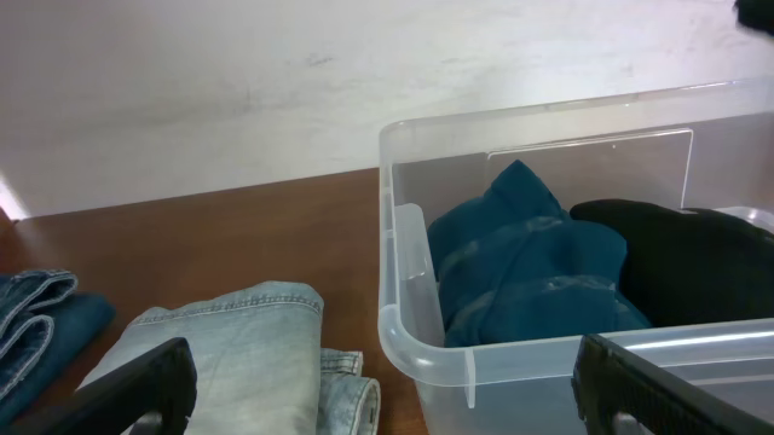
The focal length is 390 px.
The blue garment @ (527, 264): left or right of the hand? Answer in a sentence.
For alignment with the blue garment @ (527, 264), the direction of travel is right.
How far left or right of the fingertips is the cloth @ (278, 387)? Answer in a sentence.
The arm's lateral step to align the jaws with the cloth @ (278, 387) is 6.8 cm to the left.
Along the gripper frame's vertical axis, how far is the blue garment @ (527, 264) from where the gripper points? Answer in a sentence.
For the arm to point straight at the blue garment @ (527, 264), its up/down shift in the gripper's frame is 7.5 cm down.
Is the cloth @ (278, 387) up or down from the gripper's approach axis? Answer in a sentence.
In the gripper frame, the vertical direction toward the cloth @ (278, 387) is down.
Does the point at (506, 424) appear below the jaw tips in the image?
Yes.
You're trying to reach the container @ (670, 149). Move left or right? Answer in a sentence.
Measured against the claw, the container @ (670, 149) lies right.
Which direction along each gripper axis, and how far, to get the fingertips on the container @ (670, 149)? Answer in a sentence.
The hand-frame displacement from the fingertips to the container @ (670, 149) is 27.0 cm to the right, 3.2 cm down and 29.4 cm forward.
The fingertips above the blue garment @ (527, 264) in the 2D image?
No.
